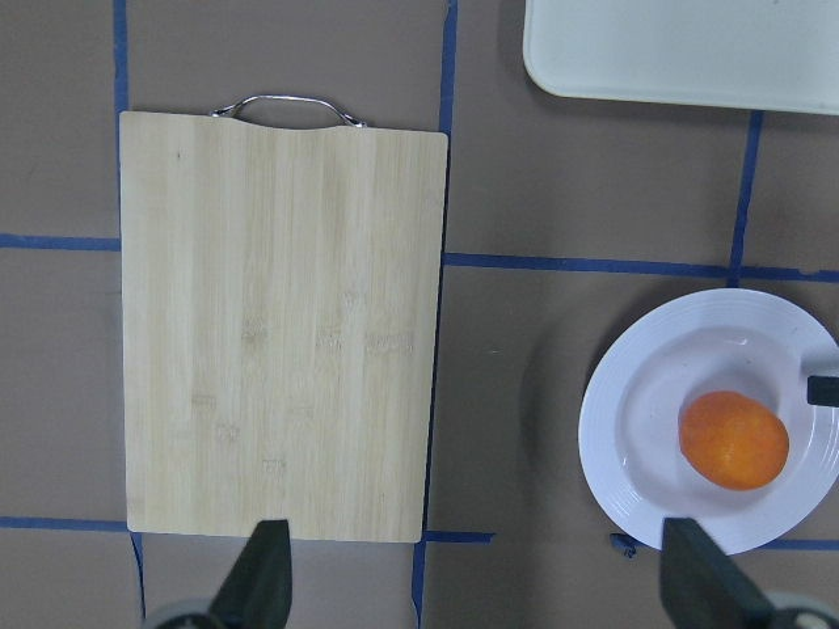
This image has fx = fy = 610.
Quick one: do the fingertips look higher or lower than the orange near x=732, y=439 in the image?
lower
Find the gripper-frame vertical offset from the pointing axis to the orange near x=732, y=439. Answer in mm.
63 mm down
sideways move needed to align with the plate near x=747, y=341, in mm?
242 mm to the right
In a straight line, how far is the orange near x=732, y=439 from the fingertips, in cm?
35.4 cm
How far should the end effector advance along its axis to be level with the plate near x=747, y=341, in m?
0.325 m
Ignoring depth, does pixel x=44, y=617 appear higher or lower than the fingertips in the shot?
lower
